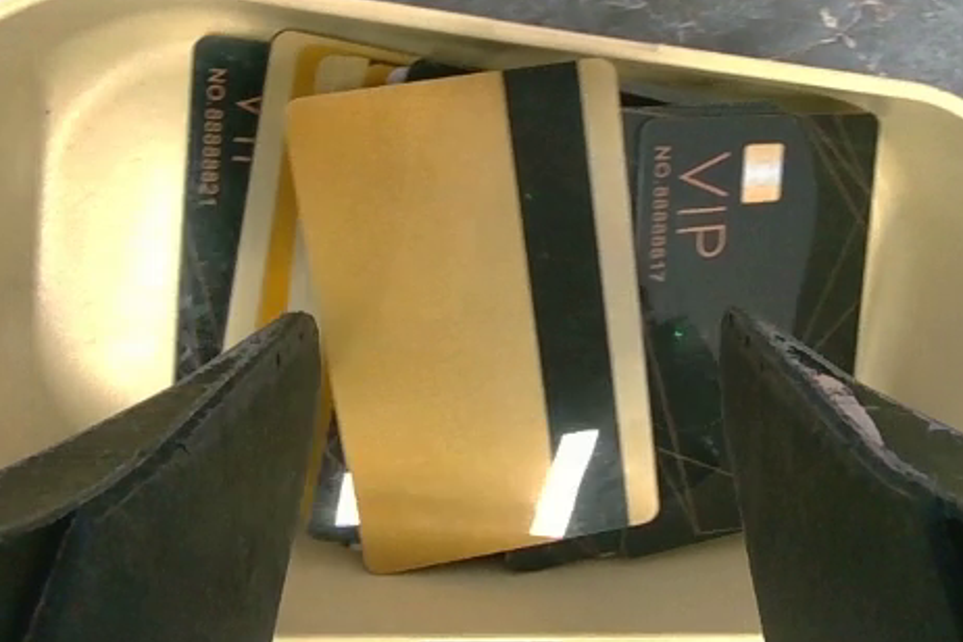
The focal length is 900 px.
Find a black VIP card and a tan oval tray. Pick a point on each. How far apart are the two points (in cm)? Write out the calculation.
Black VIP card: at (749, 171), depth: about 16.6 cm
Tan oval tray: at (17, 207), depth: about 15.5 cm
Offset across the image: about 12.9 cm
Depth offset = 16.6 - 15.5 = 1.1 cm
Total distance = sqrt(offset across the image^2 + depth offset^2) = sqrt(12.9^2 + 1.1^2) = 12.9 cm
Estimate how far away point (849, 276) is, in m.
0.182
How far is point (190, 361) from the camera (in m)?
0.167
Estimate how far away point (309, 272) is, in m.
0.158
